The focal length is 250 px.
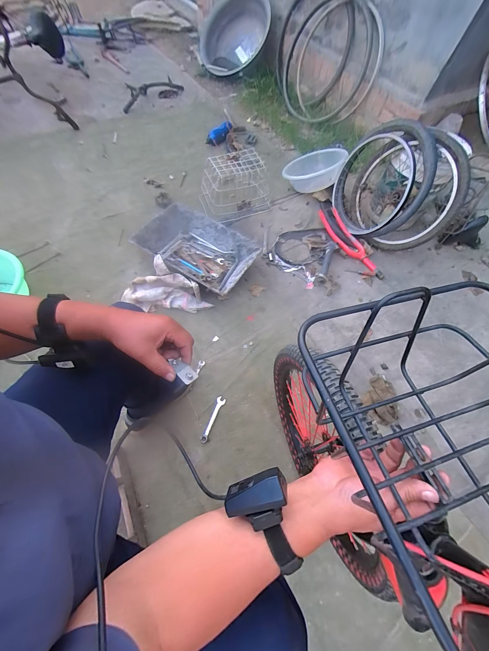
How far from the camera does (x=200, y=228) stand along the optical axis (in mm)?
1169

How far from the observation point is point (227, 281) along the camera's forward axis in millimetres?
1034

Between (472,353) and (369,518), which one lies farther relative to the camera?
(472,353)

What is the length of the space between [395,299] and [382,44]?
5.813 feet

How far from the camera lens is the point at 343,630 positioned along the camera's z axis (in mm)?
637

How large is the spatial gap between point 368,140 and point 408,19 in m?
0.63

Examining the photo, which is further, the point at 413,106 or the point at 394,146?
the point at 413,106

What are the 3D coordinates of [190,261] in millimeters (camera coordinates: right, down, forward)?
(-247, -289, 1141)

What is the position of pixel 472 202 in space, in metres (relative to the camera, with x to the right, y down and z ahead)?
(1.065, -0.577, 1.175)

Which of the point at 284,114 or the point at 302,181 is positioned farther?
the point at 284,114

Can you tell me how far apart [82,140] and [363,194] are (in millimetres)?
1630

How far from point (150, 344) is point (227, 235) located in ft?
2.92

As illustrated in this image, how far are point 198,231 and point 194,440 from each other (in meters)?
0.89

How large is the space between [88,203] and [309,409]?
1422mm

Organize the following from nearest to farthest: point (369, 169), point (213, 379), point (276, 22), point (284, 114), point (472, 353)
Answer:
point (213, 379) → point (472, 353) → point (369, 169) → point (276, 22) → point (284, 114)

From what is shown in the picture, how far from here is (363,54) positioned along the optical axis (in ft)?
4.36

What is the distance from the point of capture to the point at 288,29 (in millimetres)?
1428

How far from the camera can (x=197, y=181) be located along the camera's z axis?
4.957 ft

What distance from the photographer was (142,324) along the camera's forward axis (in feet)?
1.18

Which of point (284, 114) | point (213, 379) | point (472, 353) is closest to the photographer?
point (213, 379)

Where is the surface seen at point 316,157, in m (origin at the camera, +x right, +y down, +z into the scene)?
(0.394, -0.919, 1.379)

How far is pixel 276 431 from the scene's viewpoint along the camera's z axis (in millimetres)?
844

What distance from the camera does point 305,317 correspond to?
41.83 inches
